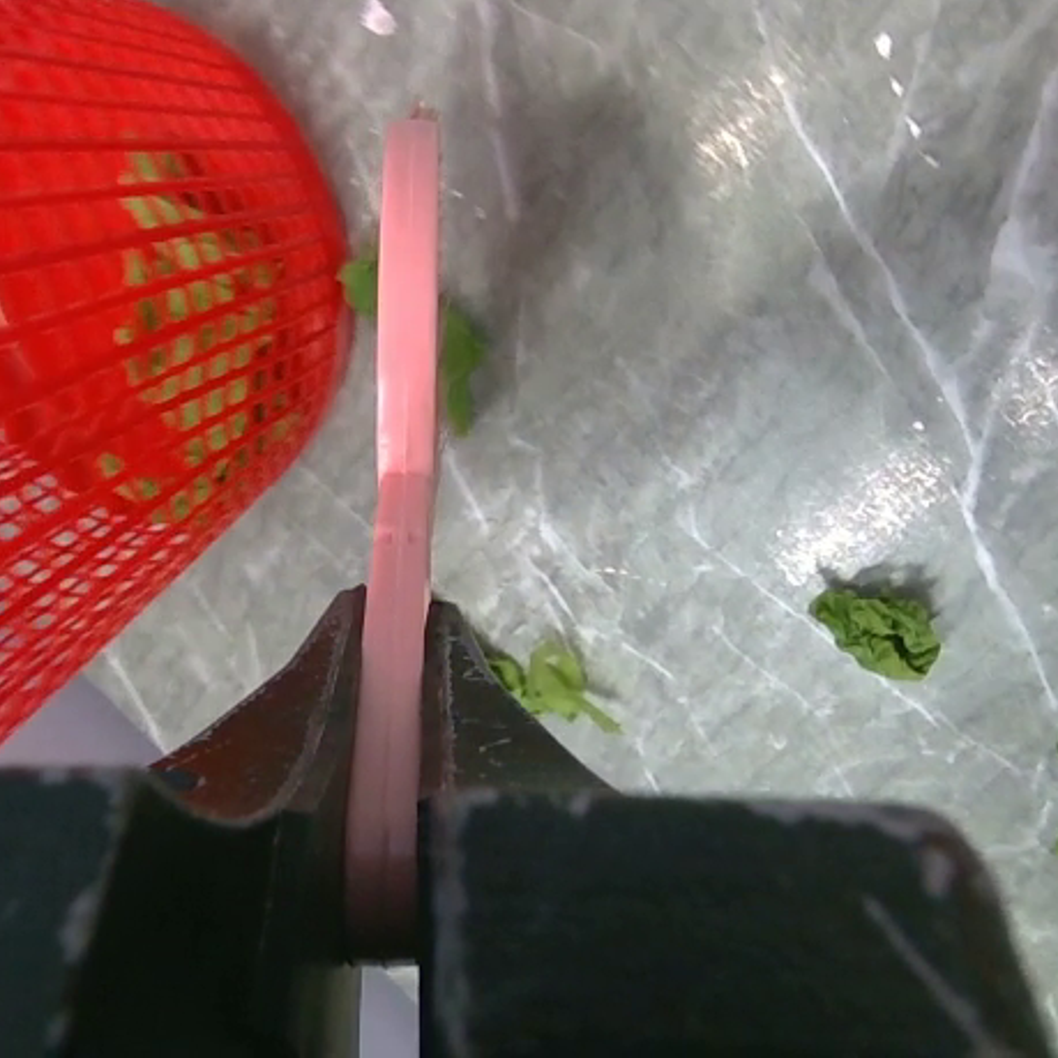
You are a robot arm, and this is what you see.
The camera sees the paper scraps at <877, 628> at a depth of 26cm.
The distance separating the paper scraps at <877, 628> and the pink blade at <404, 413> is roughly 18cm.
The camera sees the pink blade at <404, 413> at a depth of 15cm.
